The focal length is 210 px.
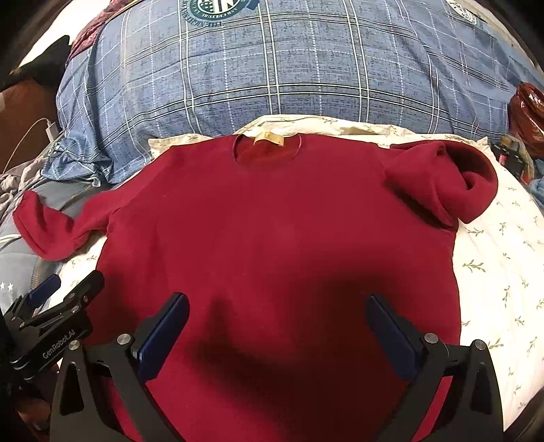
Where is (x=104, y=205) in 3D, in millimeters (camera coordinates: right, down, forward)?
(-249, -37, 233)

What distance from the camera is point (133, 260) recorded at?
6.61 inches

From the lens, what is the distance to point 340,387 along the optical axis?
91 mm

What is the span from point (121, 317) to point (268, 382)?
0.128 m

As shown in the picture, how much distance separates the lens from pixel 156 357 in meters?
0.065

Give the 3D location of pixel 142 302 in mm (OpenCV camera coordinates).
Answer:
(-107, 59, 140)

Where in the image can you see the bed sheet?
[492,272]

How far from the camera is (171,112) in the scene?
0.314 m

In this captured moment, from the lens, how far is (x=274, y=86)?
288 mm

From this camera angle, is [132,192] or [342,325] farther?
[132,192]

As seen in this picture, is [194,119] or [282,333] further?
[194,119]

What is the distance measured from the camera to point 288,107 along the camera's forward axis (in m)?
0.309

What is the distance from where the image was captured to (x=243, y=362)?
10.8 centimetres

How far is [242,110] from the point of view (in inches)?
12.46

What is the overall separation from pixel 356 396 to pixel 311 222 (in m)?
0.137

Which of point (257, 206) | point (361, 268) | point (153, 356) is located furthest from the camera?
point (257, 206)

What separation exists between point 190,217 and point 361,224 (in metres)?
0.160

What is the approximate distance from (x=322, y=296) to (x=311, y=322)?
1.9 cm
